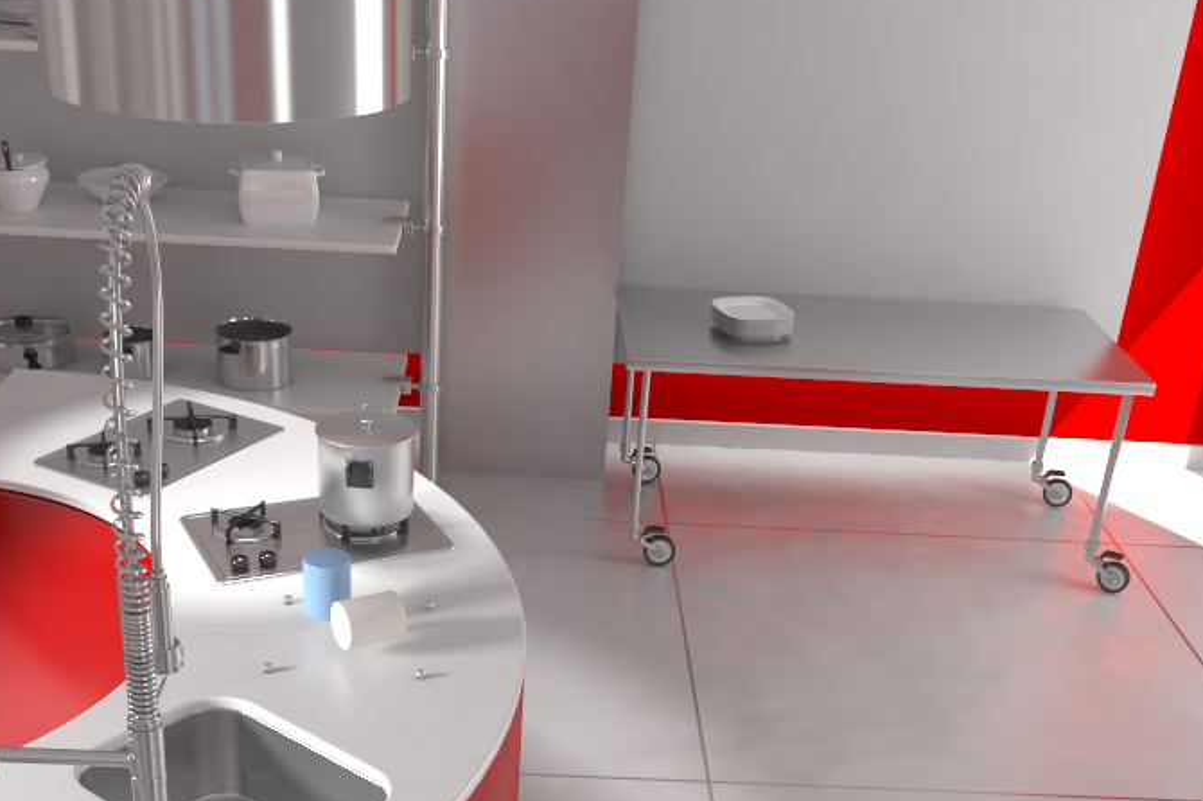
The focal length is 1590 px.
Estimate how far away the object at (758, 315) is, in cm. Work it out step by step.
Edges: (712, 314), (794, 316)
True size ≈ 25.0 cm
Size in pixels = √((794 - 712)² + (316 - 314)²) = 82 px
Depth = focal length · true size / size in pixels = 1590 · 25.0 / 82 = 484.8 cm
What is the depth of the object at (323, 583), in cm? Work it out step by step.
Edges: (326, 547), (328, 620)
True size ≈ 12.5 cm
Size in pixels = √((328 - 326)² + (620 - 547)²) = 73 px
Depth = focal length · true size / size in pixels = 1590 · 12.5 / 73 = 272.3 cm
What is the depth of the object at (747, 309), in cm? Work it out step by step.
Edges: (712, 307), (792, 309)
True size ≈ 24.2 cm
Size in pixels = √((792 - 712)² + (309 - 307)²) = 80 px
Depth = focal length · true size / size in pixels = 1590 · 24.2 / 80 = 481.0 cm
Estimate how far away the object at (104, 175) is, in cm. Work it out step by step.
Edges: (80, 184), (167, 174)
True size ≈ 26.8 cm
Size in pixels = √((167 - 80)² + (184 - 174)²) = 88 px
Depth = focal length · true size / size in pixels = 1590 · 26.8 / 88 = 484.2 cm
